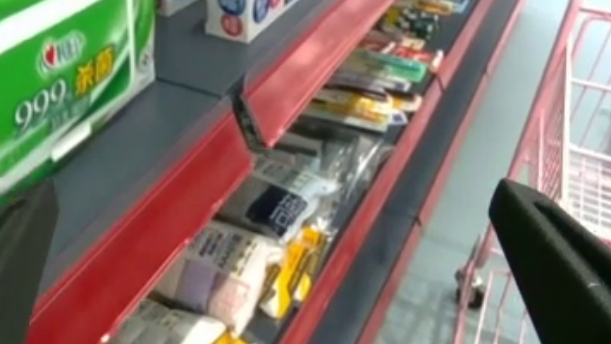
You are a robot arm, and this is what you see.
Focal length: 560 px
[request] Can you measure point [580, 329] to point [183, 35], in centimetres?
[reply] 35.5 centimetres
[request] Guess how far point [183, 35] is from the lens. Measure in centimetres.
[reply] 40.5 centimetres
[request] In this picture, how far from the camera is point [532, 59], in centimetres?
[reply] 235.8 centimetres
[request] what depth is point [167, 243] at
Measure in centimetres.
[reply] 29.0 centimetres
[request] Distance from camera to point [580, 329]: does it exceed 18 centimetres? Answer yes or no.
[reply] no
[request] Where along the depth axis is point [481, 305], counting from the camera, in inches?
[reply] 55.2 inches
